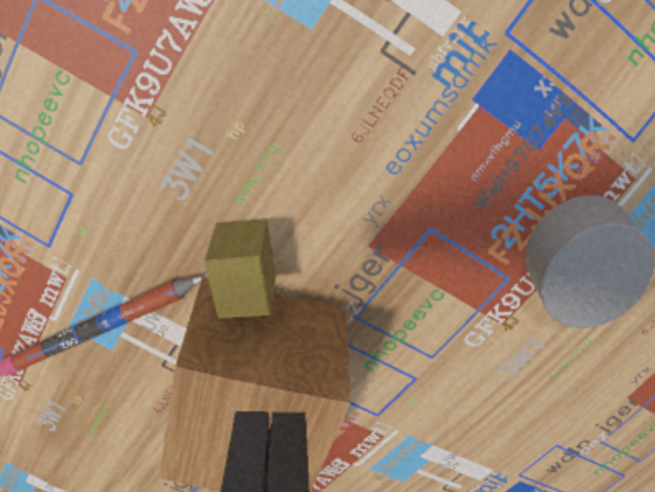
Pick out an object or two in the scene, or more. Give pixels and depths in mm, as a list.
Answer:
- block (241, 268): 202 mm
- cylinder (589, 261): 206 mm
- pen (98, 326): 241 mm

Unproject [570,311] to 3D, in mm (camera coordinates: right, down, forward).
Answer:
(93, 26, 217)

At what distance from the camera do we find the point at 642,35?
18.5cm

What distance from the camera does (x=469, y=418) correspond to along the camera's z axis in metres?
0.281

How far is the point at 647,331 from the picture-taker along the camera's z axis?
25.5 centimetres

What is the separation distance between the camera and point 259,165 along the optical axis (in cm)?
21.2

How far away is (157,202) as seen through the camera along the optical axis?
0.720 ft

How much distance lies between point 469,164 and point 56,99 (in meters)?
0.152

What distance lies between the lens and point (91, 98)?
198 mm

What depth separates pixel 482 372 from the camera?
0.867 feet

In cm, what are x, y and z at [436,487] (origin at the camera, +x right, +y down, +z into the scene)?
(6.1, 13.4, 31.0)

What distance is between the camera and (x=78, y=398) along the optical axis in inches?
10.88
